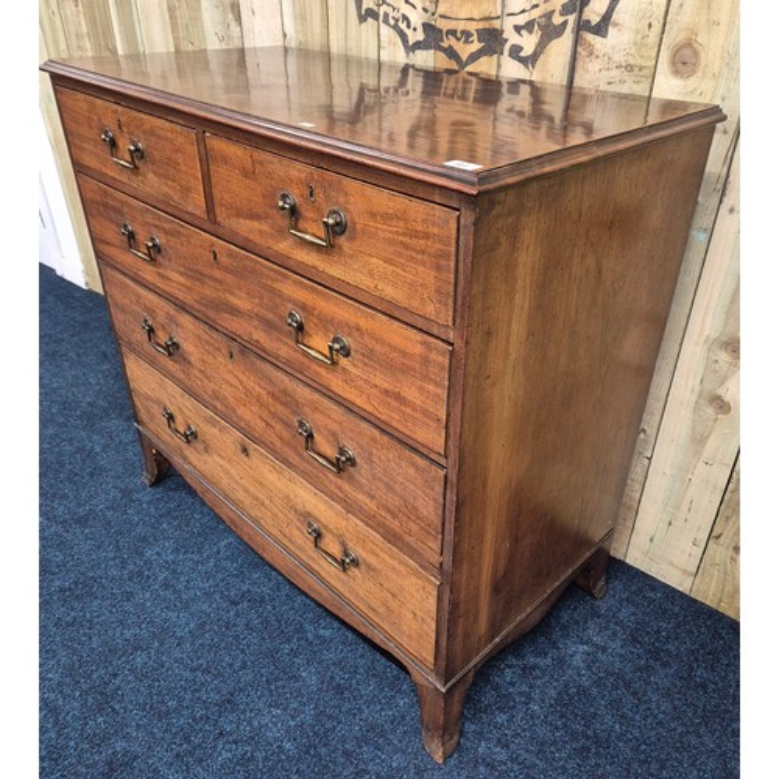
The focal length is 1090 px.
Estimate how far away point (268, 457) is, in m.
2.203
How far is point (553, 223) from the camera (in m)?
1.653
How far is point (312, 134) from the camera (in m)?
1.692
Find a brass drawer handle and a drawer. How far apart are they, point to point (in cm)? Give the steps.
Brass drawer handle: pixel (327, 222), depth ≈ 171.6 cm
Drawer: pixel (264, 317), depth ≈ 199.2 cm
Offset across the image ≈ 18.6 cm
Depth offset = 199.2 − 171.6 = 27.6 cm
Straight-line distance = √(offset across the image² + depth offset²) = √(18.6² + 27.6²) = 33.3 cm
